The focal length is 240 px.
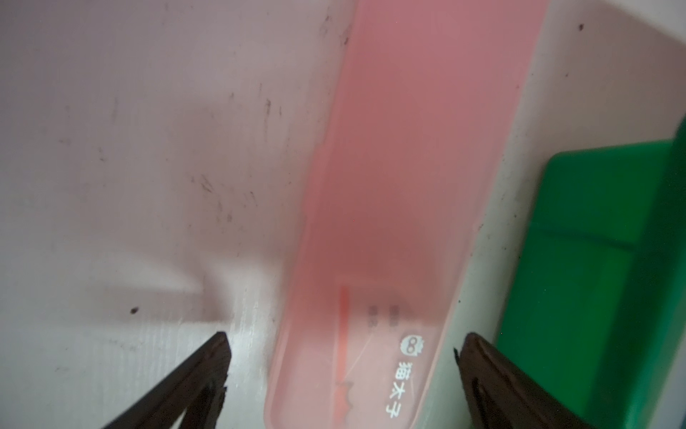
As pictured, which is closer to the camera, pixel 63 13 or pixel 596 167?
pixel 63 13

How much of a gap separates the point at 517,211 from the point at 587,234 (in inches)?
1.19

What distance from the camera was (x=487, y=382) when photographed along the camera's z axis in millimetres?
77

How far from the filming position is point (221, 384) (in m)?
0.09

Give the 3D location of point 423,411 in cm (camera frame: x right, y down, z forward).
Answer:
(4.6, 10.7, 13.7)

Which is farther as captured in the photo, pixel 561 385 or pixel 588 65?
pixel 588 65

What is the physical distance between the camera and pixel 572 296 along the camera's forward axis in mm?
102

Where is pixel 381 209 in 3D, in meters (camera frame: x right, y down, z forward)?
(0.017, 0.000, 0.110)

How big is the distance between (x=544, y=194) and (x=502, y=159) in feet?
0.09

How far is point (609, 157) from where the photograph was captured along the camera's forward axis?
9.9cm

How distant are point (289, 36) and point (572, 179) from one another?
0.452ft

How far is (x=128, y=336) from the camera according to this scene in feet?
0.33

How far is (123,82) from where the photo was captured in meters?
0.09

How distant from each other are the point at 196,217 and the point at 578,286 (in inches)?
6.33

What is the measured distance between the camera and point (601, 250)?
0.10 m

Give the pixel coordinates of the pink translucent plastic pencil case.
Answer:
(408, 186)

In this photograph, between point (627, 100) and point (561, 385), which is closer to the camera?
point (561, 385)

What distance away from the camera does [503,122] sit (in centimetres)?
11.7
